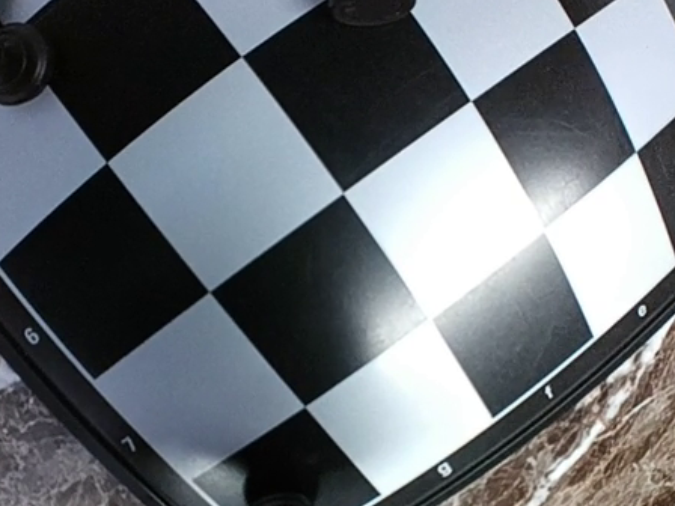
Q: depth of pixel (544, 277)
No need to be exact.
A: ~11 cm
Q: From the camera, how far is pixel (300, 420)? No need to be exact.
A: ~11 cm
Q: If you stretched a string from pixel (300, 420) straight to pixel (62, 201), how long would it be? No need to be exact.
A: ~7 cm
